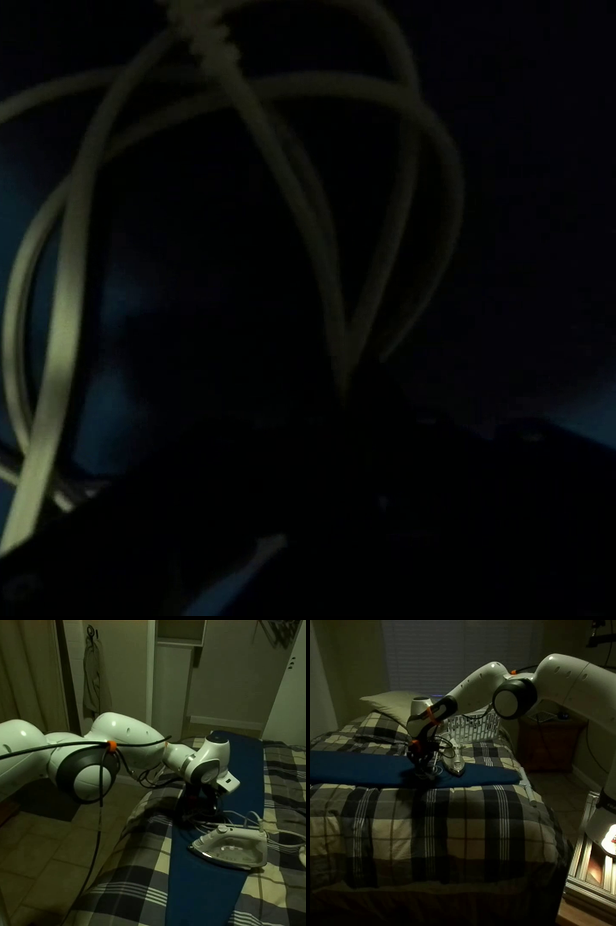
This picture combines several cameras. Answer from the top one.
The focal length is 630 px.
the surface at (58, 428) camera distance (cm) = 14.8
range to the surface at (374, 91) (cm) = 13.5
the surface at (99, 392) to the surface at (374, 91) dist (cm) = 10.3
the surface at (3, 265) observed depth (cm) = 14.7
the surface at (127, 428) distance from lens (cm) = 17.1
the surface at (425, 95) z-depth (cm) = 14.4
